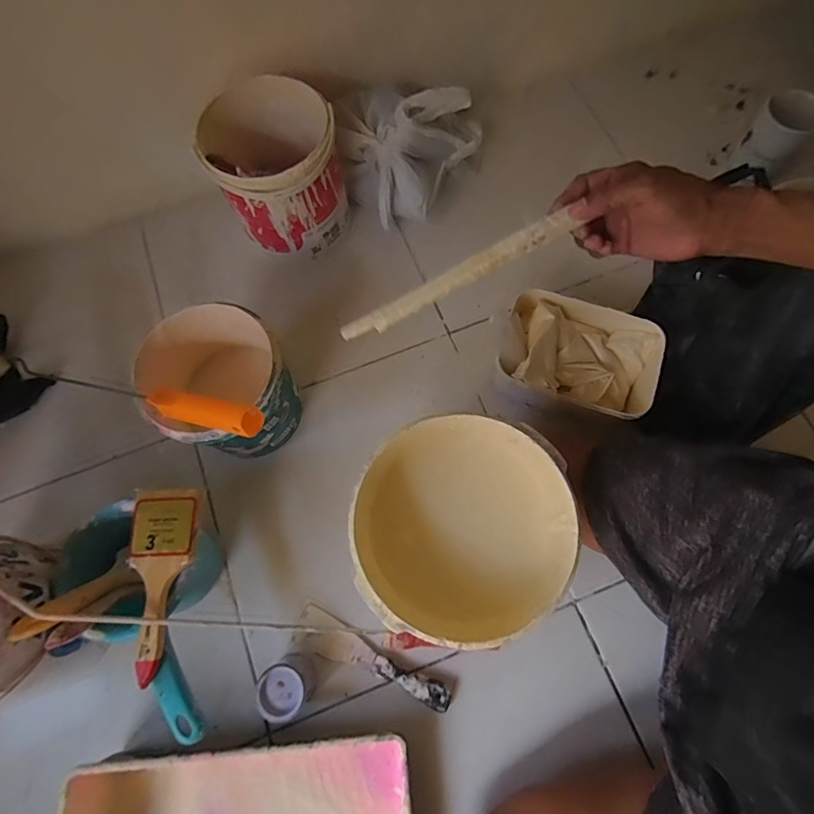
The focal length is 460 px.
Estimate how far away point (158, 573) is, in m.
0.48
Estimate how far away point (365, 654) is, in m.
0.56
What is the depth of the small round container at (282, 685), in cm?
53.2
